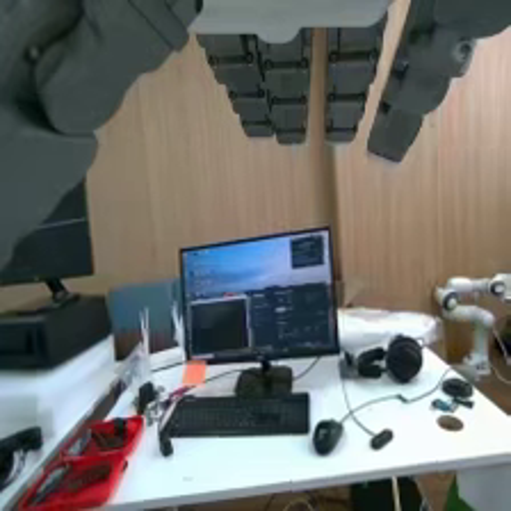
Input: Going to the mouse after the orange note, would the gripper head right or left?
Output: Right
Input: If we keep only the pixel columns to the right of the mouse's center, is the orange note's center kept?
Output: No
